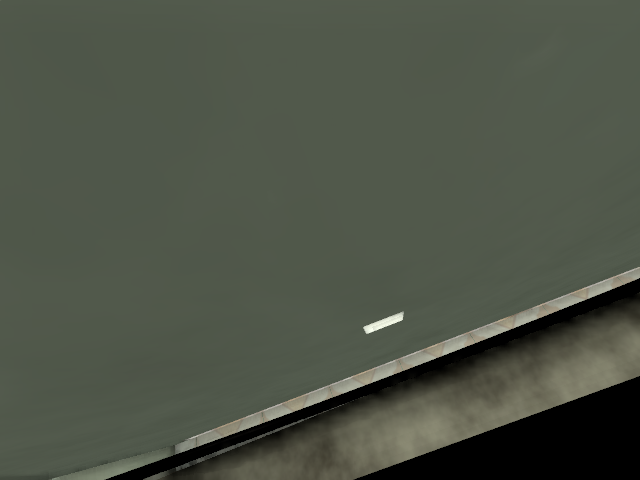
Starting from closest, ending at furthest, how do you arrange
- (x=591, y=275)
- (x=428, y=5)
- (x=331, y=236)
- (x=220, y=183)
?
(x=428, y=5), (x=220, y=183), (x=331, y=236), (x=591, y=275)

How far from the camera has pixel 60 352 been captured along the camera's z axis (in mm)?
216

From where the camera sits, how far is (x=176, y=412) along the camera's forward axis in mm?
627

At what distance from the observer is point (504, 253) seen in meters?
0.380

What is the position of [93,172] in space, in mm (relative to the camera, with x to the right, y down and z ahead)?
(-87, -26, 105)

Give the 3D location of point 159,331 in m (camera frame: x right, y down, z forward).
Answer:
(-0.141, 0.081, 0.241)

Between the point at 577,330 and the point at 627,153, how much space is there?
1580 mm

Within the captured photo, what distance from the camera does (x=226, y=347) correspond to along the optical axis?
1.113 feet

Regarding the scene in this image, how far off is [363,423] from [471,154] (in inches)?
61.13

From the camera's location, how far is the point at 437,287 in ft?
1.380

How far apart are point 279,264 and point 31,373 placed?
233 mm

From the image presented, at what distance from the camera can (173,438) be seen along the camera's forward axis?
115.6cm

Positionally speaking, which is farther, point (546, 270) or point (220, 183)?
point (546, 270)

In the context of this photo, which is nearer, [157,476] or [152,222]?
[152,222]

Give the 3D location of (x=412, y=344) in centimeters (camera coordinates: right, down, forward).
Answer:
(34.4, 38.9, 101.8)

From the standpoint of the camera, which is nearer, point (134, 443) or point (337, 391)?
point (134, 443)

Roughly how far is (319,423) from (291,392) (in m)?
0.477

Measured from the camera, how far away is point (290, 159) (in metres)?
0.129

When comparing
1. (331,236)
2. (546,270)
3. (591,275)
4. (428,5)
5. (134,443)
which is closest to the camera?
(428,5)

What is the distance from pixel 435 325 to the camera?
0.778 metres

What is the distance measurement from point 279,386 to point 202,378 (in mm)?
449

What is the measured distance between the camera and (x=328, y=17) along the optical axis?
0.285 ft

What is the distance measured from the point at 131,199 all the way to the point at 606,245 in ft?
2.695
